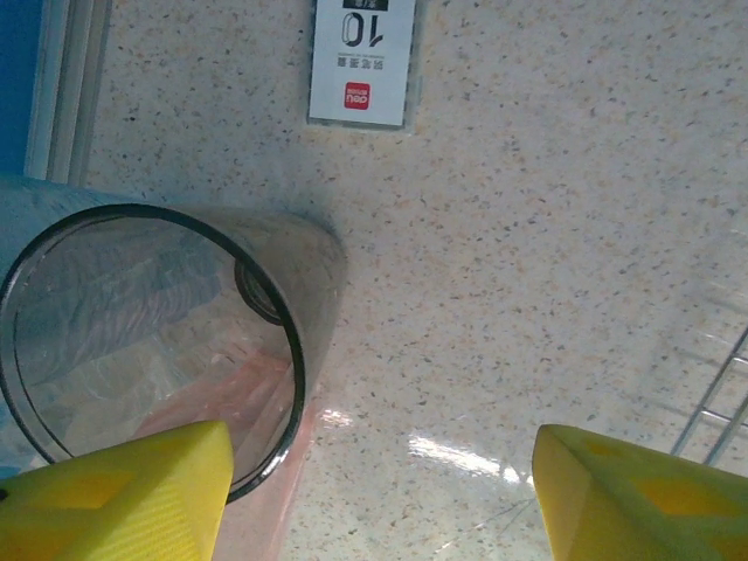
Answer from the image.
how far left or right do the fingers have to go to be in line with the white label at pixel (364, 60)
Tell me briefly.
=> About 0.9 cm left.
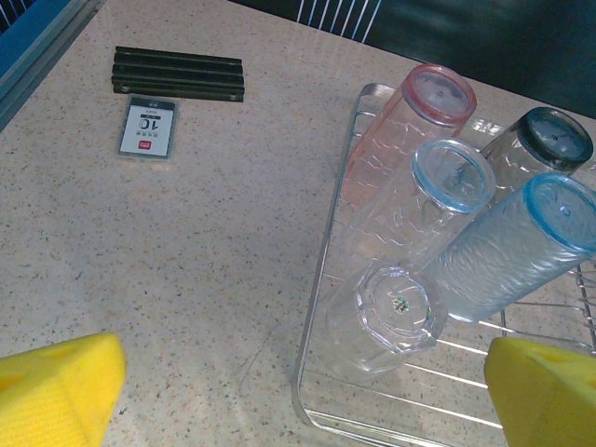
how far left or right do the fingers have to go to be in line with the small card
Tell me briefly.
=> About 17.0 cm left.
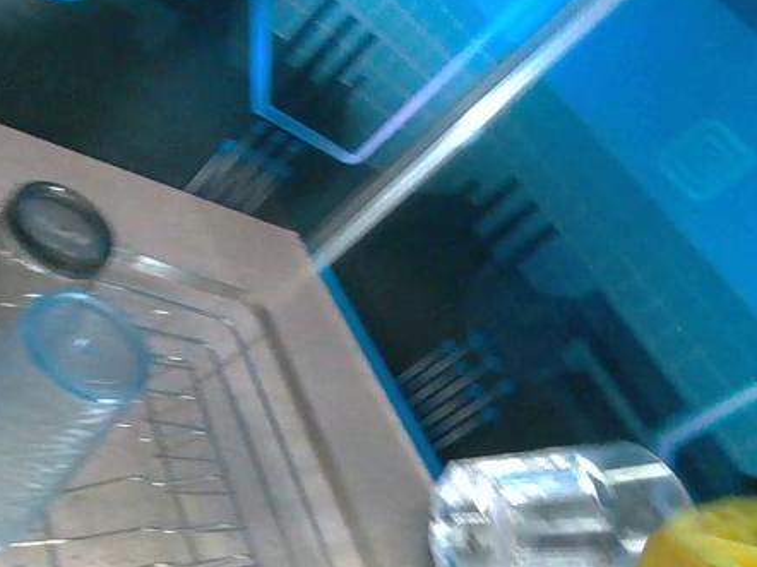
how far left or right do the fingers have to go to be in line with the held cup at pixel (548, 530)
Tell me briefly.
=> About 10.3 cm right.
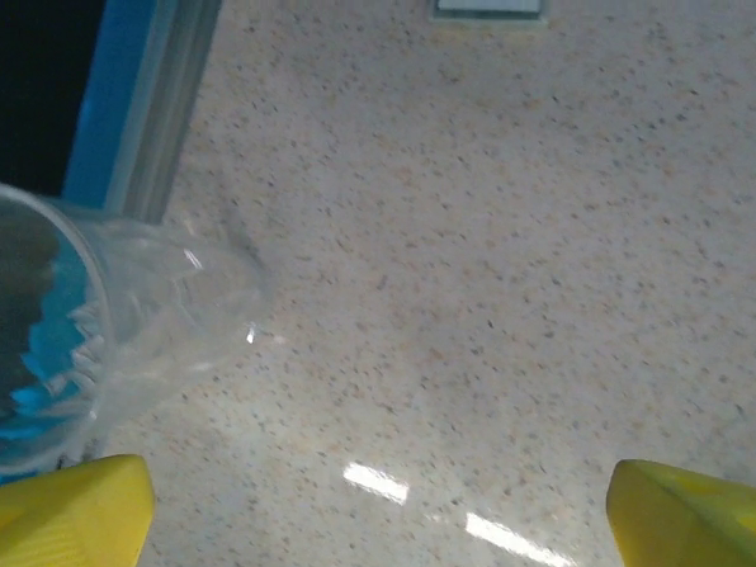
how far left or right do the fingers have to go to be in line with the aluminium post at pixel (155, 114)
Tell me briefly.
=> About 12.8 cm left.
